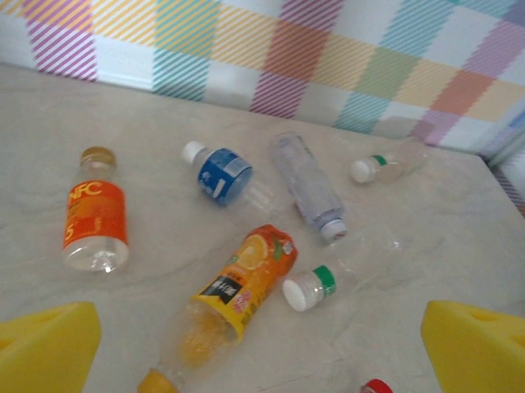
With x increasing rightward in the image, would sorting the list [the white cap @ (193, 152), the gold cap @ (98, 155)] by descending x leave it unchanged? yes
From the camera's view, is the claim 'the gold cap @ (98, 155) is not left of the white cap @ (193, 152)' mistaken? yes
